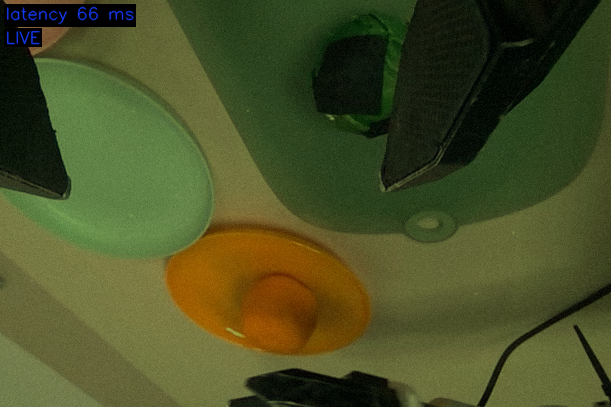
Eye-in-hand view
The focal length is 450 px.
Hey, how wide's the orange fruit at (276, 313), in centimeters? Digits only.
7.0
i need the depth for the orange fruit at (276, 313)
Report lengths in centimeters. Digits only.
38.9
